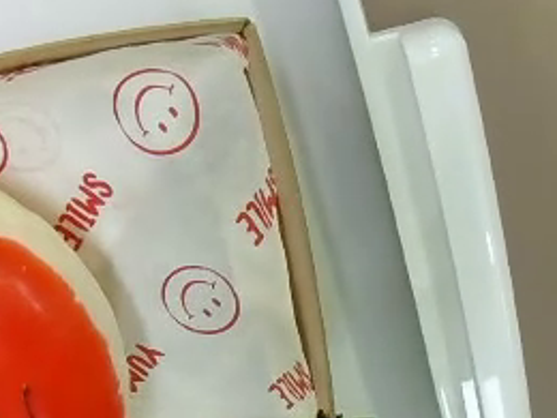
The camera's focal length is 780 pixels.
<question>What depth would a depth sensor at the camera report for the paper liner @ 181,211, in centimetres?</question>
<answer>17.2</answer>
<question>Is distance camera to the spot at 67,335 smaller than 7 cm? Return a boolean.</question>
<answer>false</answer>
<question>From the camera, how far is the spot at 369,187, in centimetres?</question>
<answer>17.9</answer>
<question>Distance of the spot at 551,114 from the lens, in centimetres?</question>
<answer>15.9</answer>
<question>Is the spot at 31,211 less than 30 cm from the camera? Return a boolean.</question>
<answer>true</answer>
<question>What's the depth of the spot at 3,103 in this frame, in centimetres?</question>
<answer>16.4</answer>
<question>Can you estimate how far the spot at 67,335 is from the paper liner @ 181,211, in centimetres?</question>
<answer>3.7</answer>
